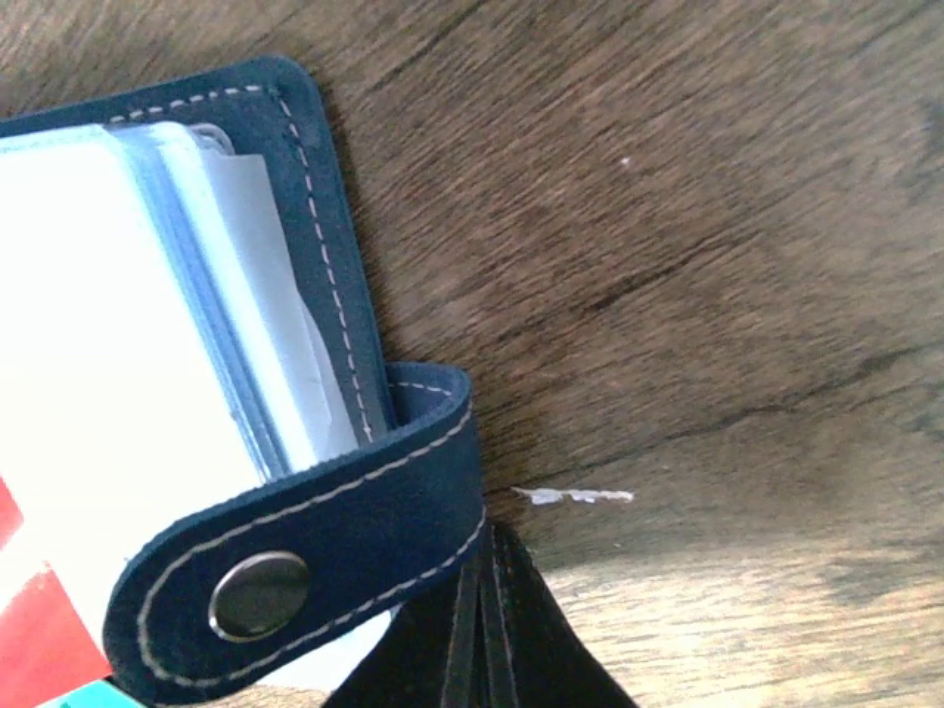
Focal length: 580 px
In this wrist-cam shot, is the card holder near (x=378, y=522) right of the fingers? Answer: no
